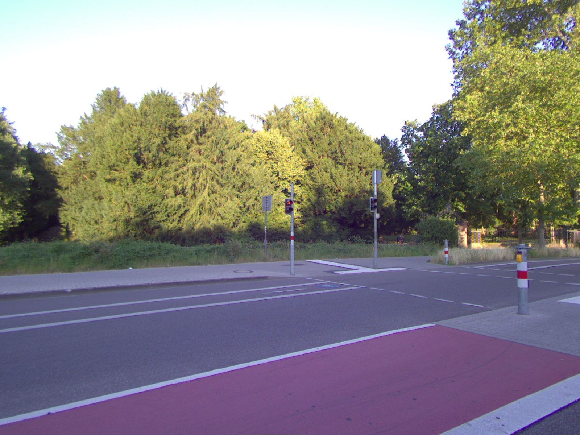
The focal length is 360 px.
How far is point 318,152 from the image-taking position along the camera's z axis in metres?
42.6

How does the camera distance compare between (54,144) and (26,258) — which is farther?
(54,144)

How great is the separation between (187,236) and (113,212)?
22.4 feet

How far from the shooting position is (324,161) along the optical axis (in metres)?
42.2

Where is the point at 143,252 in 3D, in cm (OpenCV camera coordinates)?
(-656, 149, 1564)

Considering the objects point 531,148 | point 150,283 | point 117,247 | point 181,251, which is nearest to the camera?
point 150,283

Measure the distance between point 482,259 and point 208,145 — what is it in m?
25.9

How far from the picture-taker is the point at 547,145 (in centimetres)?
2327

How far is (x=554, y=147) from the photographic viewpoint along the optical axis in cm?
2586

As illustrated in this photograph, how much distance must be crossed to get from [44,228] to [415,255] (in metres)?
61.7

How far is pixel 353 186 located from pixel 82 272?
2971cm

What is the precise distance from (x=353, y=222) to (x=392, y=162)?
17030 mm

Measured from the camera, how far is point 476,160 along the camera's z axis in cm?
2571

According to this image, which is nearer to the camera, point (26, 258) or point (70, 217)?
point (26, 258)

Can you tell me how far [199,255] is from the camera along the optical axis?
17.4m

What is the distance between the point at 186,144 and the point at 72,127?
13353 mm

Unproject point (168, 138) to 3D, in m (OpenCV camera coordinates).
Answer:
(-12.53, -7.82, 36.18)

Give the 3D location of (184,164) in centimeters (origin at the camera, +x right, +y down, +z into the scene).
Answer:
(-1060, -512, 3533)

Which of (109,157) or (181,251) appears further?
(109,157)

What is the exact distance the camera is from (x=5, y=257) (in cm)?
1296

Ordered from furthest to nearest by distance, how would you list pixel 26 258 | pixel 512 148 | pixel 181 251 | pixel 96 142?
pixel 96 142 → pixel 512 148 → pixel 181 251 → pixel 26 258

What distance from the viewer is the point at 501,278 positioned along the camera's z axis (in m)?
11.7

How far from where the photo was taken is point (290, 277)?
1235cm
